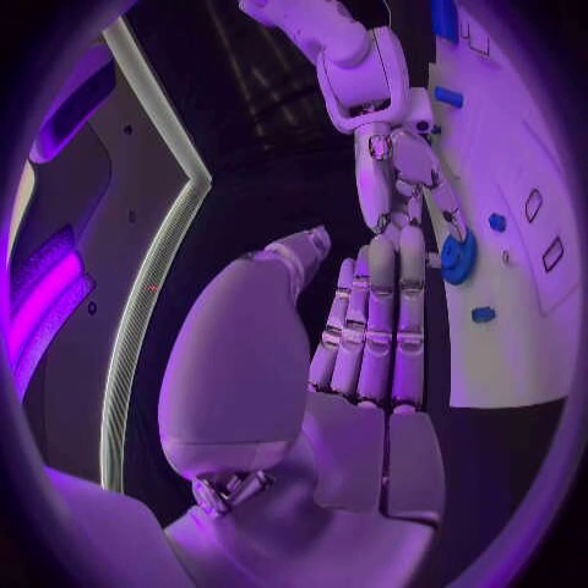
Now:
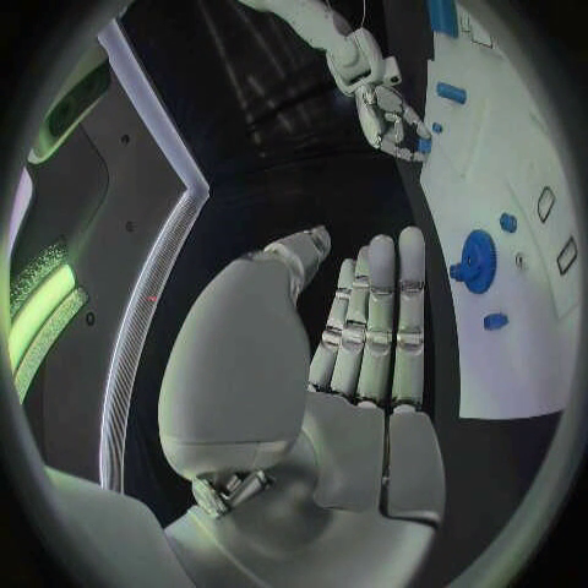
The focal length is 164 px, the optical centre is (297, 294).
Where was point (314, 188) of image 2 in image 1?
[316, 181]
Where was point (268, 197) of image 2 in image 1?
[270, 190]
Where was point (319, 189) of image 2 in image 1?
[320, 183]
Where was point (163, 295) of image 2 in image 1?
[165, 284]
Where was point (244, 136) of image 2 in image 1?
[247, 128]
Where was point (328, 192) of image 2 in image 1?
[330, 187]
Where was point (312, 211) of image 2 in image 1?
[314, 204]
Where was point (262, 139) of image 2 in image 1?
[265, 131]
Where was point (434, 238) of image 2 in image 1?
[431, 234]
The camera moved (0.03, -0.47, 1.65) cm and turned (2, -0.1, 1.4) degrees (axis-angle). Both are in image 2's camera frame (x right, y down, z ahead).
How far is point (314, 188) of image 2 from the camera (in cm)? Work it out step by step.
Match in image 1: (316, 181)
Lens distortion: too large to triangulate
Estimated depth ≈ 90.4 cm
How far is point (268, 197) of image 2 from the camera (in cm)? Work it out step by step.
Match in image 1: (270, 190)
Lens distortion: too large to triangulate
Estimated depth ≈ 101.9 cm
